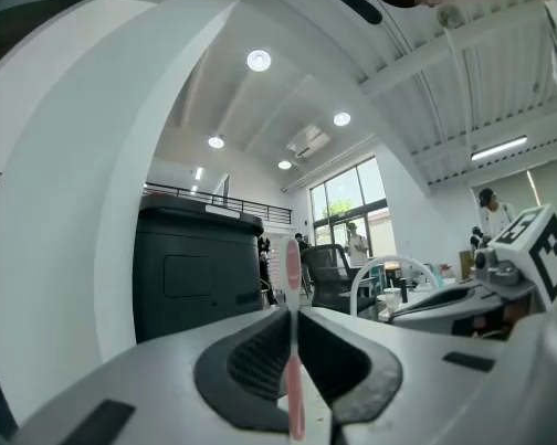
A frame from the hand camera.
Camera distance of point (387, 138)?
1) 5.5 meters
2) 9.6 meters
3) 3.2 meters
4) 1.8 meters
4
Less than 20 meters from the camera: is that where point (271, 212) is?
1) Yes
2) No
1
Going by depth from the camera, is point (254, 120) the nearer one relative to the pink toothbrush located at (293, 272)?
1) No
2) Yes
1
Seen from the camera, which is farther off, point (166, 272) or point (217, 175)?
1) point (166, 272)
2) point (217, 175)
2
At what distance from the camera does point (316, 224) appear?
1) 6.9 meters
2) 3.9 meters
1
